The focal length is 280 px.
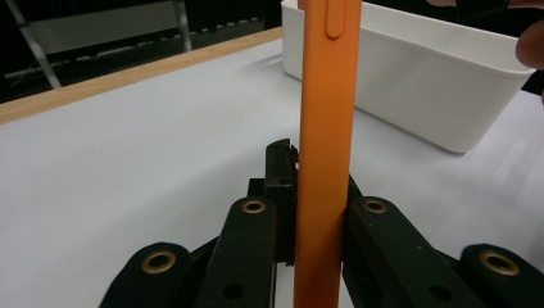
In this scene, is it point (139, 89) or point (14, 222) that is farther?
point (139, 89)

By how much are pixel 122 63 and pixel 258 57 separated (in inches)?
69.48

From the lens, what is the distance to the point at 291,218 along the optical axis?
3.40 inches

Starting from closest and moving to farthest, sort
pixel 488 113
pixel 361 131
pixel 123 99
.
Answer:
1. pixel 488 113
2. pixel 361 131
3. pixel 123 99

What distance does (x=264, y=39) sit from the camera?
1.818 ft

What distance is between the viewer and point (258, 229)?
0.217 ft

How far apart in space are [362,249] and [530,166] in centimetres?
31.9

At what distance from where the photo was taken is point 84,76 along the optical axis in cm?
170.8

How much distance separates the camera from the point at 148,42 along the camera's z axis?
2038 millimetres

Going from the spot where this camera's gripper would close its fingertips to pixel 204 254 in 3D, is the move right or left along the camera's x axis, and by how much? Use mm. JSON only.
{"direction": "left", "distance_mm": 26}

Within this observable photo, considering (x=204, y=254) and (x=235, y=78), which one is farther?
(x=235, y=78)

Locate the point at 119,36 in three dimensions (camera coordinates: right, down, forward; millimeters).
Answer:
(-848, -657, 1541)

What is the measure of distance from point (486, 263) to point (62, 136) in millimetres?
358

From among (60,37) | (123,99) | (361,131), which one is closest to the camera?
(361,131)

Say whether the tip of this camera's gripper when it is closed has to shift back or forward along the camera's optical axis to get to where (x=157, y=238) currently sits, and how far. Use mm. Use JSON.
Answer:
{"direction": "forward", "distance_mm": 94}

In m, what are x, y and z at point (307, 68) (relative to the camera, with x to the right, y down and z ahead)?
(0.009, -0.022, 0.070)

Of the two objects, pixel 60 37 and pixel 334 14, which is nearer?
pixel 334 14

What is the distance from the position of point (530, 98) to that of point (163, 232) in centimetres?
49.4

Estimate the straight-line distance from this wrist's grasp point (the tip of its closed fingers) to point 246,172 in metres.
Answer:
0.151

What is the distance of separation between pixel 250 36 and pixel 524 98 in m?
0.465

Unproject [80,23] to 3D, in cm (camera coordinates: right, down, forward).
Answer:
(-96.5, -65.7, 138.8)

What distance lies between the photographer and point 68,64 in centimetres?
179.3

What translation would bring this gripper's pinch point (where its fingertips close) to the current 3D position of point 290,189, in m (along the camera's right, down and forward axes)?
(-0.004, 0.003, -0.027)

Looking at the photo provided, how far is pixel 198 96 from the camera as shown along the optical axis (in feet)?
1.177

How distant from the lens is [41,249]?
7.75 inches

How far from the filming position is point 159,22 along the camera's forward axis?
1.644 metres

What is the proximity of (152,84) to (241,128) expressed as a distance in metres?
0.165
